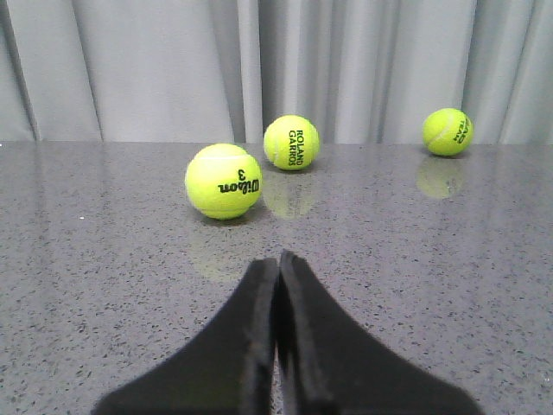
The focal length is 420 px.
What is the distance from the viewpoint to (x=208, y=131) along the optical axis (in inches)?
24.86

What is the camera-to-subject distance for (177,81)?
60.1cm

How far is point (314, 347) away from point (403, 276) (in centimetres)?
24.5

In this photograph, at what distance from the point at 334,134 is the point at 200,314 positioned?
0.465 meters

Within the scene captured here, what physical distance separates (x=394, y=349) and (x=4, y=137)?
24.14 inches

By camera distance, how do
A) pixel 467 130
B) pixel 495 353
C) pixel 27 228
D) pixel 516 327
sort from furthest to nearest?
1. pixel 467 130
2. pixel 27 228
3. pixel 516 327
4. pixel 495 353

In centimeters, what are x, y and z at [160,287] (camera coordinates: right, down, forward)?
(-7.7, 6.5, 28.1)

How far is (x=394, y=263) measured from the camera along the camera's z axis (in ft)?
1.037

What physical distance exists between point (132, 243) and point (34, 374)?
0.137m

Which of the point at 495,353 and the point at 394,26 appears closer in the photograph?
the point at 495,353

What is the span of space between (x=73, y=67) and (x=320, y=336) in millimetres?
609

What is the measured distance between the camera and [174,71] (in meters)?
0.596

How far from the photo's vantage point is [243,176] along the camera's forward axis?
354mm

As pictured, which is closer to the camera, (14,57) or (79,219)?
(79,219)

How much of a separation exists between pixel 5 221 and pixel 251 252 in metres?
0.221

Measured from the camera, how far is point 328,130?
668mm

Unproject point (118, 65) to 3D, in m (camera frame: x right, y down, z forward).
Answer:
(-0.219, -0.170, 0.591)

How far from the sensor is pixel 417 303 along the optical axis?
0.884ft

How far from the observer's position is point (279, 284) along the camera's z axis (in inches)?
4.30

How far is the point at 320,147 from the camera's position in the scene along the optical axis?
24.76 inches

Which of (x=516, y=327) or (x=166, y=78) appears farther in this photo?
(x=166, y=78)

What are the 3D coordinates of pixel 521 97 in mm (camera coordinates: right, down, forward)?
(371, -138, 650)

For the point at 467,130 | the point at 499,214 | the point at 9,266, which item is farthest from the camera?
the point at 467,130
